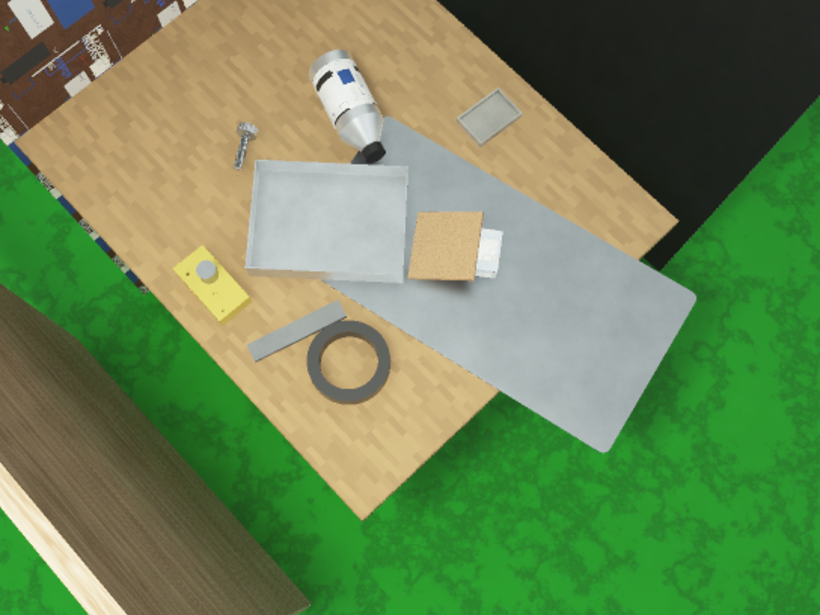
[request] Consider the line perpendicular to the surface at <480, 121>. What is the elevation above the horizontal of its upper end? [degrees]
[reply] 90
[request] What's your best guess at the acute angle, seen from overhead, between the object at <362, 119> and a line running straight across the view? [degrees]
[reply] 65
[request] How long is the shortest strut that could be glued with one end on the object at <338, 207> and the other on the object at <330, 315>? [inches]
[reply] 1.2
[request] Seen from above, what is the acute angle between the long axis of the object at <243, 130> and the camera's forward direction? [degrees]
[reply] 7
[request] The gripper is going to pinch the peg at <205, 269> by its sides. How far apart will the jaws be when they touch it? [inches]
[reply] 1.0
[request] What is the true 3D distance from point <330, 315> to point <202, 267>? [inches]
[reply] 6.9
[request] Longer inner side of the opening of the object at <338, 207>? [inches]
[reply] 8.0
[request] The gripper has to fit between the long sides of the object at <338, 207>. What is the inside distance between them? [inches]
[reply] 6.0
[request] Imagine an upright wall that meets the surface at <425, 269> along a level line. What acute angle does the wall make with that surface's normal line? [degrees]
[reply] 19
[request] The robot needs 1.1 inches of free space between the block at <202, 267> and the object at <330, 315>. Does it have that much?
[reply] Yep
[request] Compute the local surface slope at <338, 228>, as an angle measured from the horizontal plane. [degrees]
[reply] 0
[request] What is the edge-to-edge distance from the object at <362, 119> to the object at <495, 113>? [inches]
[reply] 4.2
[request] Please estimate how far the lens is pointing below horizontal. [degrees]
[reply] 72
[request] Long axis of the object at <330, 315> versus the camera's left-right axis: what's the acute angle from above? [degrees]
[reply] 28
